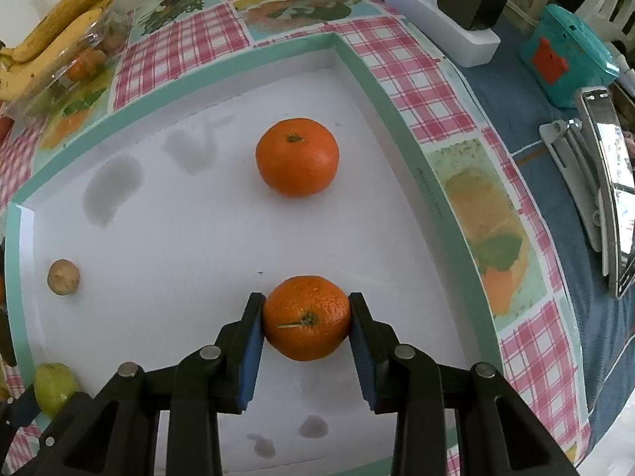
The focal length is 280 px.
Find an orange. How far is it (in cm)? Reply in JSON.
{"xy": [305, 313], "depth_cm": 9.9}
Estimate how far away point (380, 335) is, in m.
0.089
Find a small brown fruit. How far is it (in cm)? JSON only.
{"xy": [68, 283], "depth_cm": 12.7}
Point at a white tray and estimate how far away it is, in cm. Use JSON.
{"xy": [170, 265], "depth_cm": 13.9}
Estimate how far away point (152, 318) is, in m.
0.132
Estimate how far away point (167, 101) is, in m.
0.148
